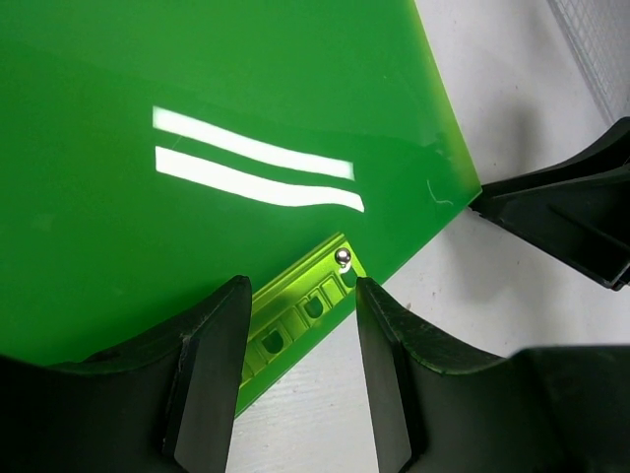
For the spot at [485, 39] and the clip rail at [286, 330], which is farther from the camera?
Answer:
spot at [485, 39]
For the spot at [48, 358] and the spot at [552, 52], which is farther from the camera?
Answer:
spot at [552, 52]
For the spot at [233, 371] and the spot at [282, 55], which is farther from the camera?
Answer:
spot at [282, 55]
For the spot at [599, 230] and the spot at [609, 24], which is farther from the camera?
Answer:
spot at [609, 24]
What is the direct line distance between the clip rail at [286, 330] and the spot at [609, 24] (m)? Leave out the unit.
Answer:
0.434
